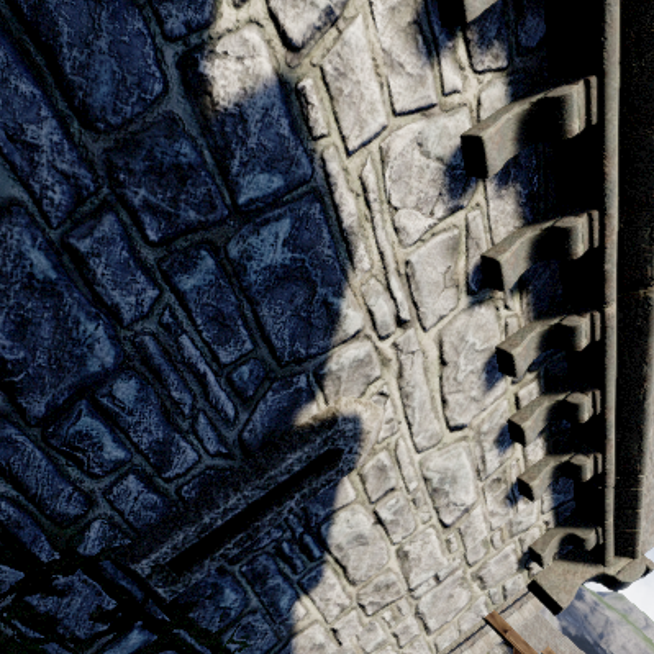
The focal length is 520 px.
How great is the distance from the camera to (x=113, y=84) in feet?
9.42

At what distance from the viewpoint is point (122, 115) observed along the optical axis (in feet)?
9.63

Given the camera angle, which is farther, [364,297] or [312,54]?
[364,297]

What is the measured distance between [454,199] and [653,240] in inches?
71.7

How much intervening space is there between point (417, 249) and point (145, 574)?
3.38 metres

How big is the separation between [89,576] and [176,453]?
126 cm

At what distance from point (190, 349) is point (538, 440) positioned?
4.43m

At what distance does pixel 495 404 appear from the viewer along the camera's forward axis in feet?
18.4

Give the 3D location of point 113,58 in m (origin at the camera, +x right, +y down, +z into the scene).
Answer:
(-1.13, -1.39, 2.84)

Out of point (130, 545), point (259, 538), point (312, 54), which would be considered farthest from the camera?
point (259, 538)

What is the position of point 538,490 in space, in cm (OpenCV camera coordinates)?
(242, 194, 630)

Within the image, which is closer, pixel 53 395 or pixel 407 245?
pixel 53 395

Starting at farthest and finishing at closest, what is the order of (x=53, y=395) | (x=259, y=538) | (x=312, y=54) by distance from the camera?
(x=259, y=538) → (x=312, y=54) → (x=53, y=395)

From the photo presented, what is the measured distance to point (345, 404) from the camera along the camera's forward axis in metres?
4.49

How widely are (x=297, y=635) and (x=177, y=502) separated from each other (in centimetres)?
258

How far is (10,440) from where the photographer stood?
3.10m

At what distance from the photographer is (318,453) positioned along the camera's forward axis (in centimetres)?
440

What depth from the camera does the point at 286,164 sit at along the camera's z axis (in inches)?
140

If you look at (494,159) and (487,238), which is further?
(487,238)

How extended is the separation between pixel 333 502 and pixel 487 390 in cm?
190

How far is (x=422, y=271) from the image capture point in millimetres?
4470

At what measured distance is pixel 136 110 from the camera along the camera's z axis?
9.74 feet

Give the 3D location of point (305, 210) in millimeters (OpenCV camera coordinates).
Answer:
(-168, -765, 3731)
